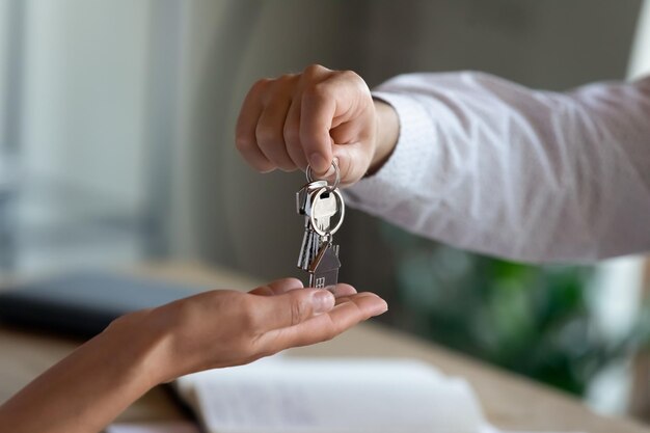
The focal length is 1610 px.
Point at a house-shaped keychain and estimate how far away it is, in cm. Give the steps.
Location: (325, 267)
Edges: (318, 288), (331, 244)
Apparent size = sqrt((331 - 318)^2 + (288 - 244)^2) = 46 px
Physical size: about 2.9 cm
Distance from the camera = focal length * physical size / apparent size = 1610 * 2.9 / 46 = 101.5 cm
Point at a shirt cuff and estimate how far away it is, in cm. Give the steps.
Location: (401, 157)
Edges: (373, 213), (423, 104)
Apparent size = sqrt((423 - 373)^2 + (213 - 104)^2) = 120 px
Physical size: about 9.1 cm
Distance from the camera = focal length * physical size / apparent size = 1610 * 9.1 / 120 = 122.1 cm
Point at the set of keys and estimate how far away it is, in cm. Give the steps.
Location: (320, 228)
Edges: (321, 288), (332, 162)
Apparent size = sqrt((332 - 321)^2 + (288 - 162)^2) = 126 px
Physical size: about 8.0 cm
Distance from the camera = focal length * physical size / apparent size = 1610 * 8.0 / 126 = 102.2 cm
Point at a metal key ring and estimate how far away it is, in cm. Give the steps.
Location: (341, 211)
Edges: (325, 236), (329, 187)
Apparent size = sqrt((329 - 325)^2 + (236 - 187)^2) = 49 px
Physical size: about 3.1 cm
Distance from the camera = focal length * physical size / apparent size = 1610 * 3.1 / 49 = 101.9 cm
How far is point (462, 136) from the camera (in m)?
1.29
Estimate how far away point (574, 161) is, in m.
1.36
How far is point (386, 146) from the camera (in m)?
1.18
